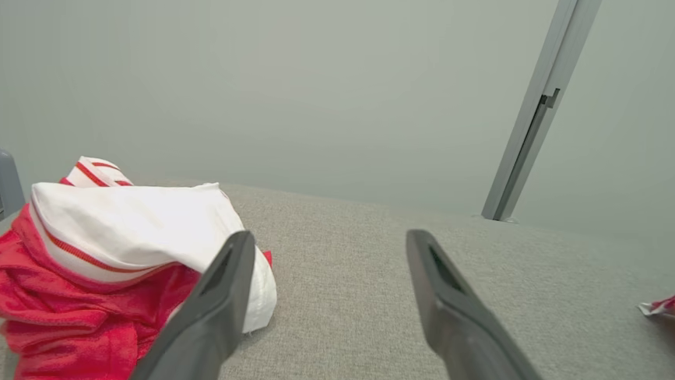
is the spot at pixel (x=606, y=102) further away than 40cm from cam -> Yep.
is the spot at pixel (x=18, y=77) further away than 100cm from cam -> Nope.
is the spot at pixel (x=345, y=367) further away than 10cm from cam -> Yep.
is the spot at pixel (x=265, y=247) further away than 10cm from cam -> Yep.
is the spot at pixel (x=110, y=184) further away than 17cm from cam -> Yep.
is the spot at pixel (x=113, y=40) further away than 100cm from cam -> Nope.
